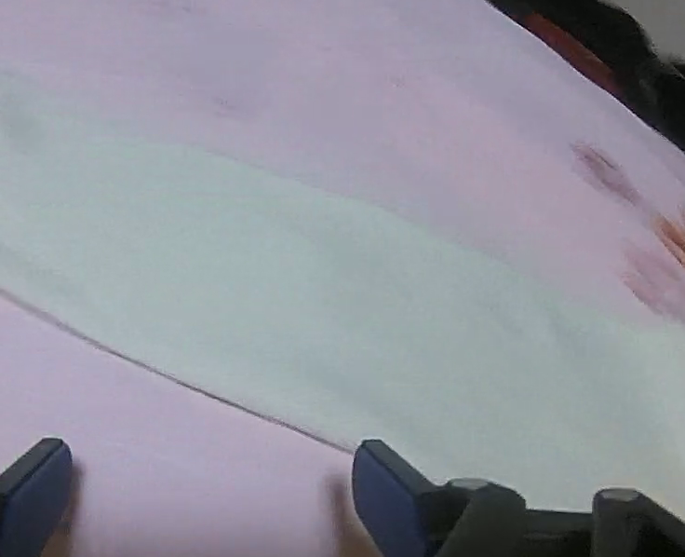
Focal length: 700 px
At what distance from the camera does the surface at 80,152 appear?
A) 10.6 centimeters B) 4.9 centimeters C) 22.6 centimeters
C)
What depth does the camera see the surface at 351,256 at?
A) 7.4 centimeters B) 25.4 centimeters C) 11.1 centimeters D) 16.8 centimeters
B)
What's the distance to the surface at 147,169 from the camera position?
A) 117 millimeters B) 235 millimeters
B)
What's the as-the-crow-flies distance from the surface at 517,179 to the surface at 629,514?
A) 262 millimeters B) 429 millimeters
A)
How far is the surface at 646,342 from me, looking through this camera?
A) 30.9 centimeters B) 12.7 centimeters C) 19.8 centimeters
A)
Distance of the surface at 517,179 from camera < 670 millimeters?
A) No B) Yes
B)
